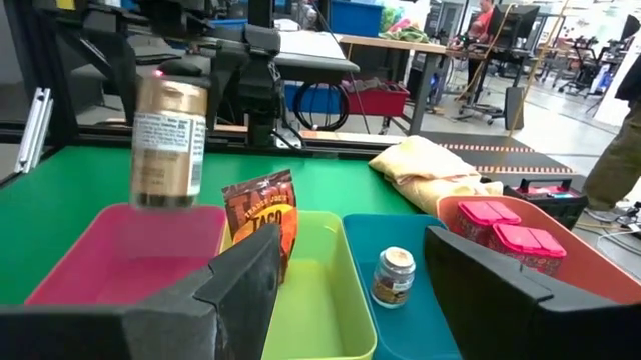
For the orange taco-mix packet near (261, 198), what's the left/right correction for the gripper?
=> Roughly 70 mm to the left.
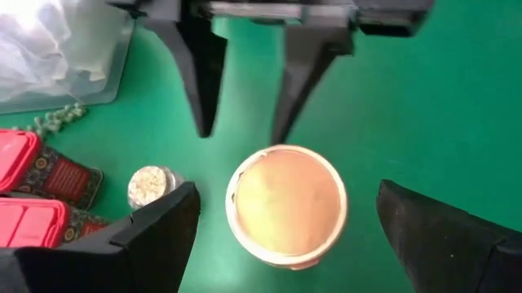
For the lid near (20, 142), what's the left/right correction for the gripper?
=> Roughly 193 mm to the left.
